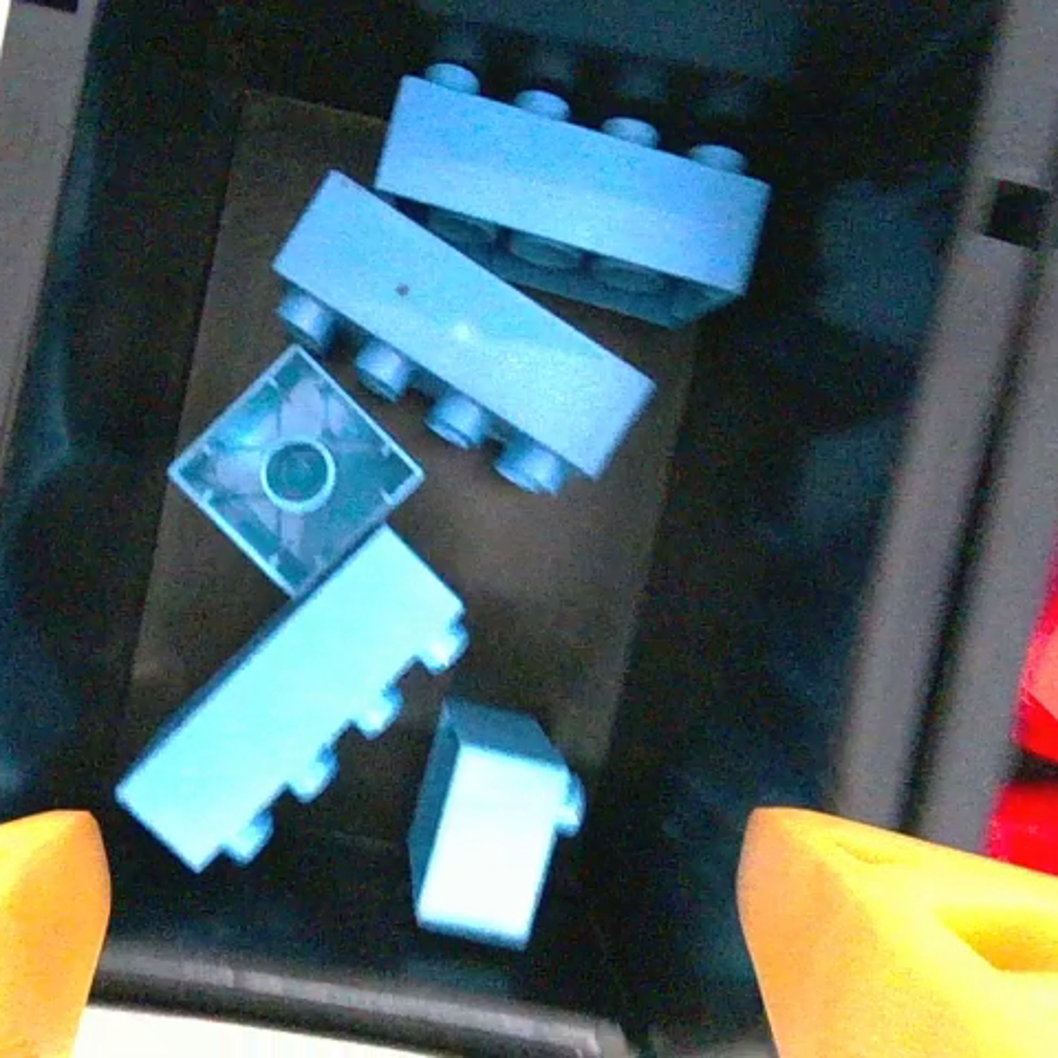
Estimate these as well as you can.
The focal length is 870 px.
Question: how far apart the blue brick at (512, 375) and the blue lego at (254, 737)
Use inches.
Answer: around 2.9 in

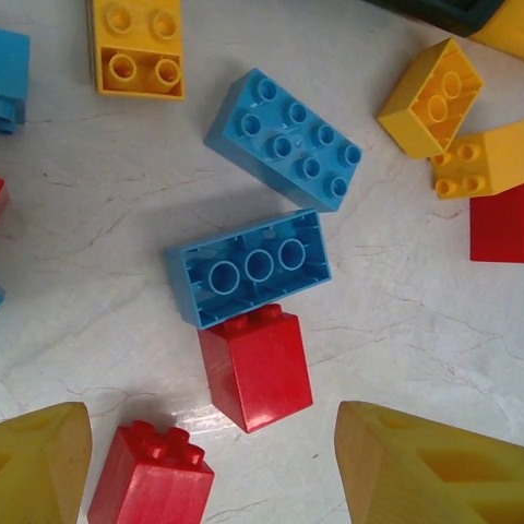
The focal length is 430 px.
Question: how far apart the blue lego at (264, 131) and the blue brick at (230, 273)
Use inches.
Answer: around 2.3 in

